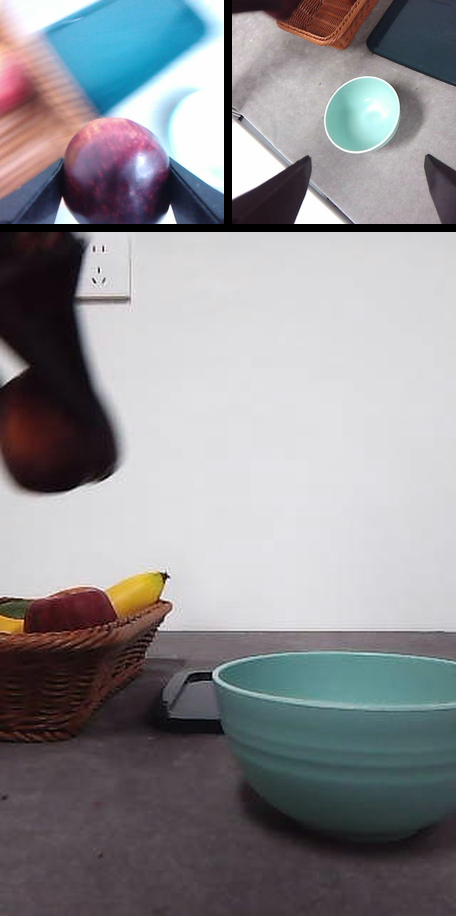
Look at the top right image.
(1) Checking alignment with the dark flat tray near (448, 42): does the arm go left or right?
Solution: right
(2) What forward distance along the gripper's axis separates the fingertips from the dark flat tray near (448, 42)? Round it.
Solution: approx. 26 centimetres
